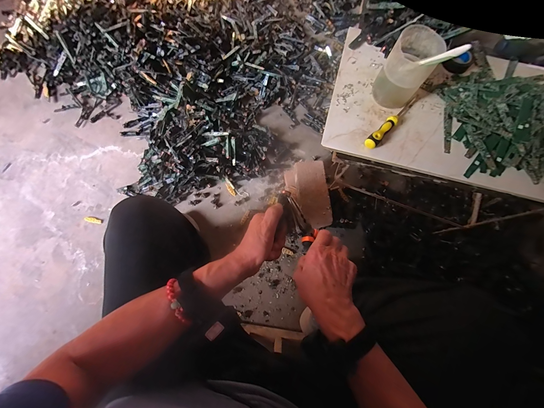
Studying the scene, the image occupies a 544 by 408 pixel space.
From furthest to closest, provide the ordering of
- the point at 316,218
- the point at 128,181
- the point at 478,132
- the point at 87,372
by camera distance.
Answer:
1. the point at 128,181
2. the point at 316,218
3. the point at 478,132
4. the point at 87,372

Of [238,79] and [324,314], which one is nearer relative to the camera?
[324,314]

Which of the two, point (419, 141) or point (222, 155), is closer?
point (419, 141)

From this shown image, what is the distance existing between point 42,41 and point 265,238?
1193 mm

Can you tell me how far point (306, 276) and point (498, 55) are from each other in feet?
1.945

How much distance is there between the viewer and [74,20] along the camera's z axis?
788 mm

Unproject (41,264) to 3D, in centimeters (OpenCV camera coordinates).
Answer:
(-73.6, 19.3, 74.5)

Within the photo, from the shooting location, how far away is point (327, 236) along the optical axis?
0.371 m

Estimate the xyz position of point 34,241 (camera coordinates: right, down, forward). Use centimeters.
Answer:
(-77.3, 12.3, 76.1)

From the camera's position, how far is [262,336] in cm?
69.4

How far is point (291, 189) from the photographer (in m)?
0.802

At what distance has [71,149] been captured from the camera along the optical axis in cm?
86.0

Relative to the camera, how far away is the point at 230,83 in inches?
36.29

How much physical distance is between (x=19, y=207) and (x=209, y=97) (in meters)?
0.751

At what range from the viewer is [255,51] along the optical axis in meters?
0.907

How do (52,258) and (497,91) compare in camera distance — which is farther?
(52,258)

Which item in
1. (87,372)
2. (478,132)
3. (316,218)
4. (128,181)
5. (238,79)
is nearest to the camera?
(87,372)

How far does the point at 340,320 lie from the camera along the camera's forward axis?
11.62 inches

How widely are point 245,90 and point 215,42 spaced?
0.198 metres

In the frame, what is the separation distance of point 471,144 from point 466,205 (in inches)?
18.50

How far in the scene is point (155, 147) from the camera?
839 mm

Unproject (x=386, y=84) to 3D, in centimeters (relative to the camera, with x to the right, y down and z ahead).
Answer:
(20.2, -21.0, 41.0)

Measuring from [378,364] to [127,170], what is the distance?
35.59 inches
